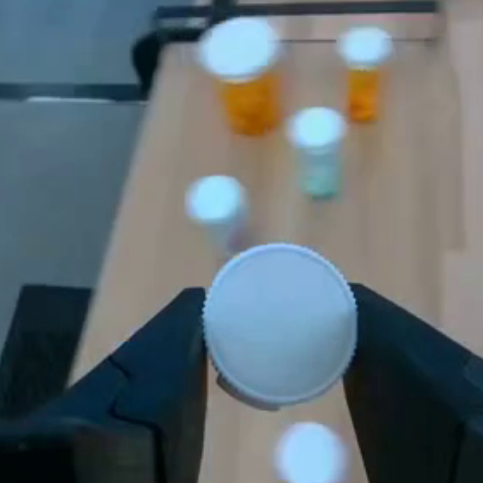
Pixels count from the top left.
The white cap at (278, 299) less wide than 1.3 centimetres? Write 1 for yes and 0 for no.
0
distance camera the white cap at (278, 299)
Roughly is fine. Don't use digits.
nine centimetres
